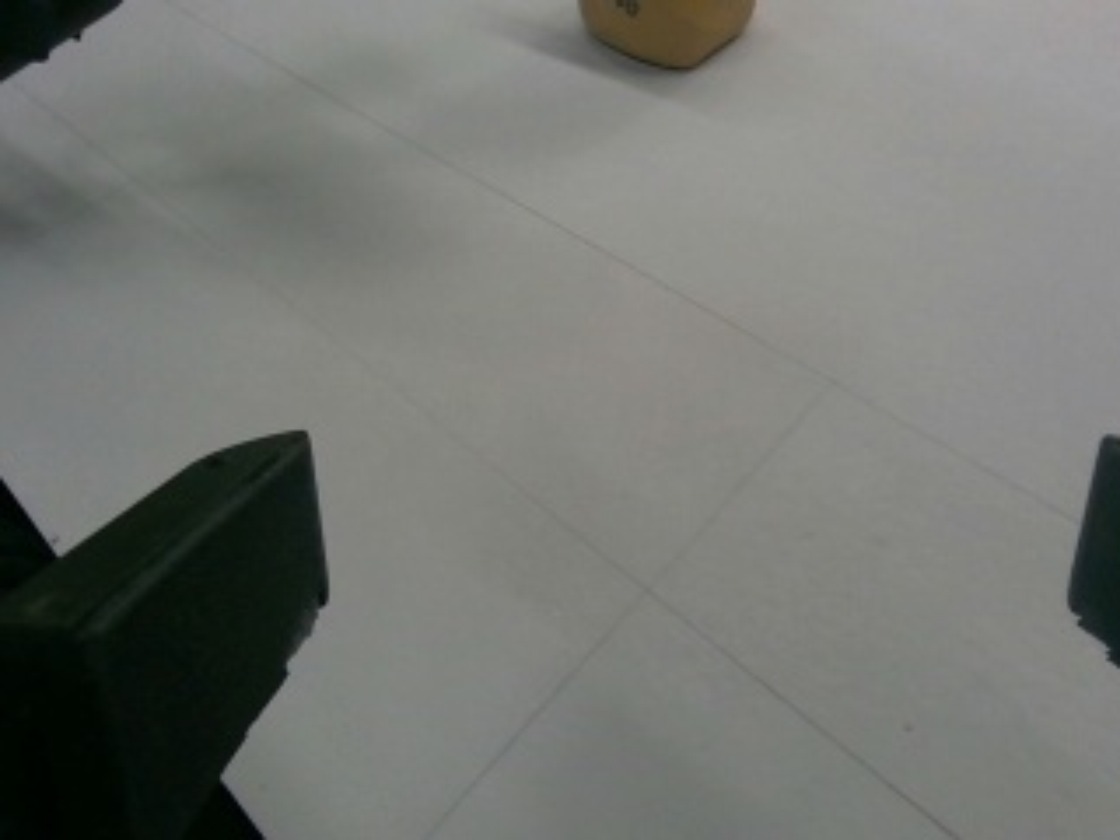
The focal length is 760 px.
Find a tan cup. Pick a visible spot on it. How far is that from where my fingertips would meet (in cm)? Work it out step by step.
Where the fingertips would meet: at (685, 463), depth: about 11.2 cm
Tan cup: at (680, 43), depth: about 33.8 cm
Ahead = object depth - fingertip depth = 33.8 - 11.2 = 22.6 cm
Right of the fingertips: about 1.6 cm
Down from the fingertips: about -17.4 cm
Distance = sqrt(ahead^2 + right^2 + down^2) = sqrt(22.6^2 + 1.6^2 + (-17.4)^2) = 28.6 cm
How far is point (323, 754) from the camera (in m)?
0.20
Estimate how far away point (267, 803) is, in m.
0.19
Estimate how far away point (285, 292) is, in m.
0.29
